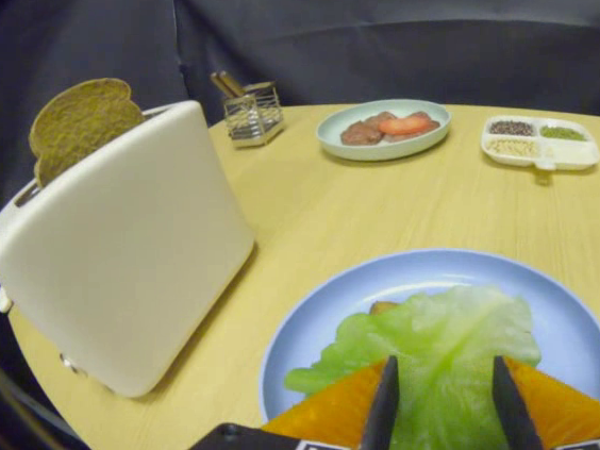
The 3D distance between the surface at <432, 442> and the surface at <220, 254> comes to 23 cm.
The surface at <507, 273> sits 19 cm from the camera.
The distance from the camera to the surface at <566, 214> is 26 cm.
